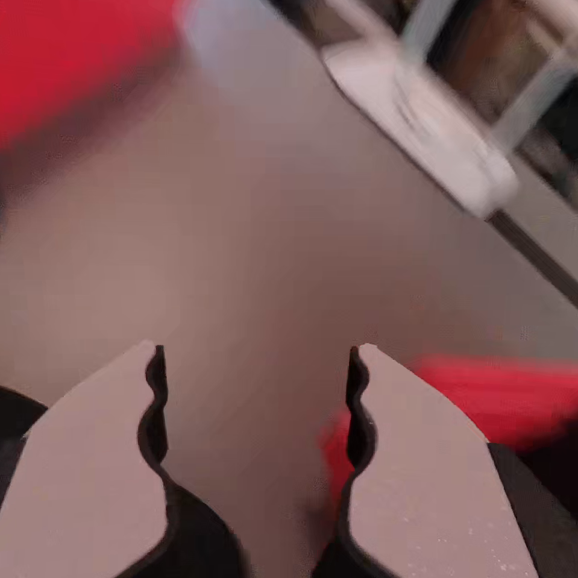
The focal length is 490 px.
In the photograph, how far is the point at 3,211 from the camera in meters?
0.28

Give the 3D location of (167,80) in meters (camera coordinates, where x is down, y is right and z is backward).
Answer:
(-0.166, -0.103, -0.436)

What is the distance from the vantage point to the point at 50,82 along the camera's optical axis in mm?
332

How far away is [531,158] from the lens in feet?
9.00

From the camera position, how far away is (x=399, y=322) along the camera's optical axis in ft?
1.26

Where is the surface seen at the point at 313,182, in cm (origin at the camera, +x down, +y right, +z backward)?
(-8.5, 1.8, -44.5)

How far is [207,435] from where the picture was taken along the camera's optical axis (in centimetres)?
25.3

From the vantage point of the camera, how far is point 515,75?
3496 millimetres

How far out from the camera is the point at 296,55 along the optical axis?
0.57 metres

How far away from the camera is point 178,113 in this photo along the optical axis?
16.43 inches

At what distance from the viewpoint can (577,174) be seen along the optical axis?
291.6 centimetres

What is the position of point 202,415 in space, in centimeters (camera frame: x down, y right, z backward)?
(7.2, -4.9, -25.9)
